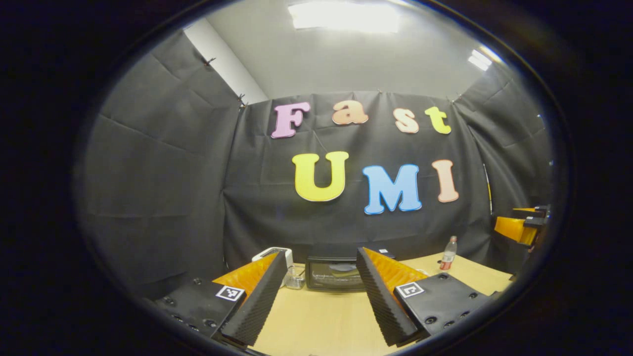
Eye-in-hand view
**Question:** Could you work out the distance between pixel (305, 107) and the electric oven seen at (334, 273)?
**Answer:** 128.0 centimetres

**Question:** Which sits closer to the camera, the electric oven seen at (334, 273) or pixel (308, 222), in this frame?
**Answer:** the electric oven seen at (334, 273)

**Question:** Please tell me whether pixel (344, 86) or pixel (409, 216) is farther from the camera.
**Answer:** pixel (344, 86)

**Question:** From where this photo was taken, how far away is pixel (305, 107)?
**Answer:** 116.5 centimetres

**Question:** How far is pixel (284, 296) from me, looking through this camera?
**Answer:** 46.3 centimetres

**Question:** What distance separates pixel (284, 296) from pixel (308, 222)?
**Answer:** 52.2 centimetres

